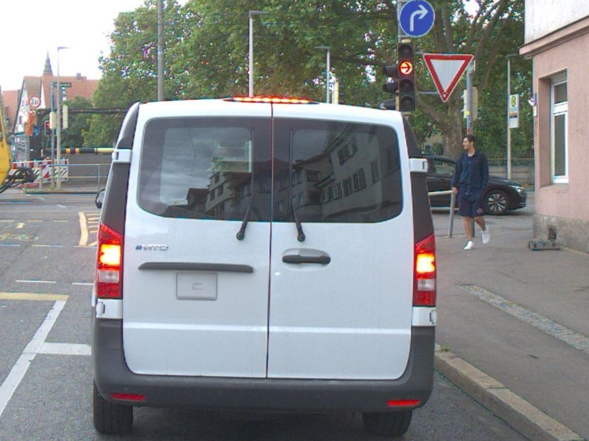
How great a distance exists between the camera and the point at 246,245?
17.8ft

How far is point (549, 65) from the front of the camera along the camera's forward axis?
18912mm

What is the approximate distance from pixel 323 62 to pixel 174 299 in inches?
1749

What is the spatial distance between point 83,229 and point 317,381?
646 inches

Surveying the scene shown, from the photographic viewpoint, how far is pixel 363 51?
4897 cm

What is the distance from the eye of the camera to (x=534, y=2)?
64.1 ft

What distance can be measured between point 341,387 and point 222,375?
0.60 meters

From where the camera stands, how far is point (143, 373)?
5.43 m

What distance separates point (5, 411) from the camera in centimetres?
673

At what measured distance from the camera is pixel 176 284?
5.45 meters

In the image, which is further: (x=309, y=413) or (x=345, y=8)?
(x=345, y=8)

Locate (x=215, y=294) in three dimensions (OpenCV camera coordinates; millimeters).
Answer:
(-403, 359, 5413)

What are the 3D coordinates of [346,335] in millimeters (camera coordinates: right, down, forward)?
(263, 562, 5553)

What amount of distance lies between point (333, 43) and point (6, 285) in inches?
1254

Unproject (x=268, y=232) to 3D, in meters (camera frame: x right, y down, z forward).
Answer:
(-0.13, 0.06, 5.45)

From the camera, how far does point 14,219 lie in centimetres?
2411

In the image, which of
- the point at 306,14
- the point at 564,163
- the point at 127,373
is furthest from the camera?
the point at 306,14

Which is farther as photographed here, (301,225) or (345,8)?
(345,8)

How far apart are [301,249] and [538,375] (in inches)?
119

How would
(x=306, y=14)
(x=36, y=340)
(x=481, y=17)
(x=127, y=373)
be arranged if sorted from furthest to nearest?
(x=481, y=17) > (x=306, y=14) > (x=36, y=340) > (x=127, y=373)

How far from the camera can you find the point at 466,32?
174ft

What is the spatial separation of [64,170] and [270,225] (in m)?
42.6

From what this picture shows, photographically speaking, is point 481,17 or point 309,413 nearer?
point 309,413
